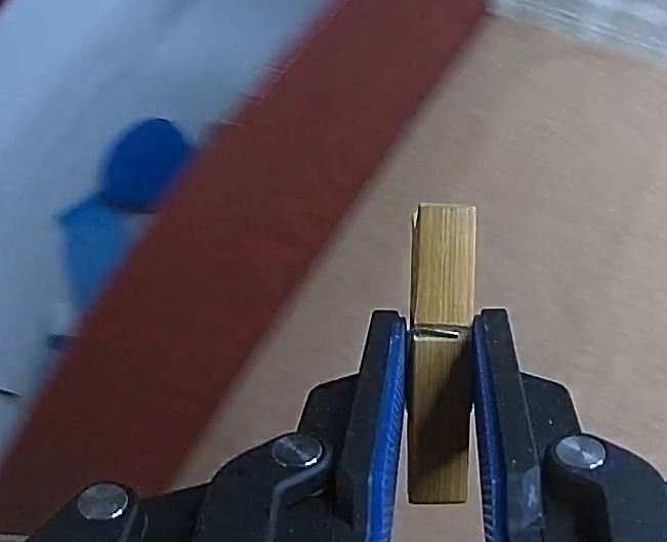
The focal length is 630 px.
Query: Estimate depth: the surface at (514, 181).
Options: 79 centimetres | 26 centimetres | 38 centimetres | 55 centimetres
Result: 26 centimetres
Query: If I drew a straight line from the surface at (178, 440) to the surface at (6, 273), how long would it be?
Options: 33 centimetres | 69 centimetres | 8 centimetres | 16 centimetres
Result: 16 centimetres
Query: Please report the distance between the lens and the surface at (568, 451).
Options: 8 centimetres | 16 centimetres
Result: 8 centimetres
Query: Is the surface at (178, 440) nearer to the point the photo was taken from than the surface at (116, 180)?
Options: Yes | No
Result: Yes
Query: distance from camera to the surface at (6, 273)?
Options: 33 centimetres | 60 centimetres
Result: 33 centimetres
